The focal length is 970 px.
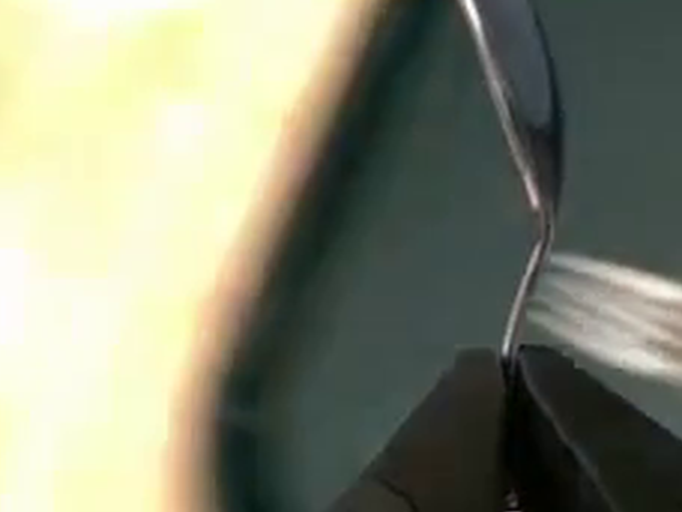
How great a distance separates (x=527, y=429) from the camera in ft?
0.29

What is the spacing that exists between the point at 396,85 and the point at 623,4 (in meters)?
0.09

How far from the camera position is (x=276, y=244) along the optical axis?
33.8 centimetres

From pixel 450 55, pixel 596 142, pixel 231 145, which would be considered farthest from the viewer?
pixel 231 145

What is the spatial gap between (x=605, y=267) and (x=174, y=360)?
16.5 cm

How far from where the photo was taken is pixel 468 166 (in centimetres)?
32.4

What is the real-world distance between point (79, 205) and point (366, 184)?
0.475 feet

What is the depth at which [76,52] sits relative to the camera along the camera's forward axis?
1.520 ft

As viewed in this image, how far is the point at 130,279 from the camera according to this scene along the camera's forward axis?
393 mm

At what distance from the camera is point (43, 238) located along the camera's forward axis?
0.43 metres

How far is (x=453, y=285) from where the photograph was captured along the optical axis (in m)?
0.31

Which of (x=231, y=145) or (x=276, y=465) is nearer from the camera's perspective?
(x=276, y=465)

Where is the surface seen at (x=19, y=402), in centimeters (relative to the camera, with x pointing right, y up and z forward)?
(-12.8, -5.8, 40.0)

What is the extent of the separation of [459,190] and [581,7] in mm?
76

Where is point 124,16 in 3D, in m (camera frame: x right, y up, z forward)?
(-0.100, 0.112, 0.455)

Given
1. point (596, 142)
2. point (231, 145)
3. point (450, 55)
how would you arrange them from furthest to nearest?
point (231, 145)
point (450, 55)
point (596, 142)

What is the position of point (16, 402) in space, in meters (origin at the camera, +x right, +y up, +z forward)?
(-0.129, -0.058, 0.401)

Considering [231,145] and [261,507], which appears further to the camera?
[231,145]

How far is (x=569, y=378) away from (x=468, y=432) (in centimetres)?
1.8

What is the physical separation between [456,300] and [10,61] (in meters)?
0.29

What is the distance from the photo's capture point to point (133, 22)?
45.1 cm

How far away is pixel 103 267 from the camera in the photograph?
15.83 inches

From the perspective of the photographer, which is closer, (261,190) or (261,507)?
(261,507)
